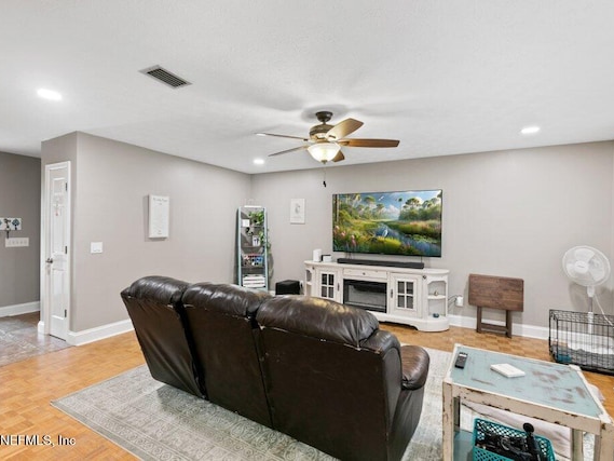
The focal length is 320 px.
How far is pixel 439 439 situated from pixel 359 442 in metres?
0.82

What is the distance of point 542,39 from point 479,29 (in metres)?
0.41

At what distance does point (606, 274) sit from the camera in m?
3.55

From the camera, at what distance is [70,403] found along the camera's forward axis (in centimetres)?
252

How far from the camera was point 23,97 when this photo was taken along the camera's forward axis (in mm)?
2748

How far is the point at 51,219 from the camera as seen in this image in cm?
408

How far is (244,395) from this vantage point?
2.18 m

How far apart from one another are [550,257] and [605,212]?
0.79 meters

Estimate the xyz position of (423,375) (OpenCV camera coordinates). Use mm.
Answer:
(694, 864, 1920)

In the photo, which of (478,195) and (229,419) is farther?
(478,195)

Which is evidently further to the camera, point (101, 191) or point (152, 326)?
point (101, 191)

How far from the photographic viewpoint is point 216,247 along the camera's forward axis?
19.2 feet

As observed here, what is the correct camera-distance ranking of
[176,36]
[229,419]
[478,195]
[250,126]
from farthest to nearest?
[478,195] → [250,126] → [229,419] → [176,36]

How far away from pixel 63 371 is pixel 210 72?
10.4ft

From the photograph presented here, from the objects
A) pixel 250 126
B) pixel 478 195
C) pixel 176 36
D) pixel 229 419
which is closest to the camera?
pixel 176 36

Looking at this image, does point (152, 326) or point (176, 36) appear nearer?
point (176, 36)

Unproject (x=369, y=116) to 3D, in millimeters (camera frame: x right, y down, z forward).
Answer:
(620, -1135, 3183)

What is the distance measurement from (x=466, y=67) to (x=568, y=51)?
21.9 inches

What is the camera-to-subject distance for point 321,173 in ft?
19.3

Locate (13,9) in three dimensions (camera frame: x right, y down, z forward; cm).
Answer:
(-153, -115, 163)

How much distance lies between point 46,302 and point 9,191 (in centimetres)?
224

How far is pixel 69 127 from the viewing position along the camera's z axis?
360 centimetres

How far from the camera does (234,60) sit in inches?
84.5
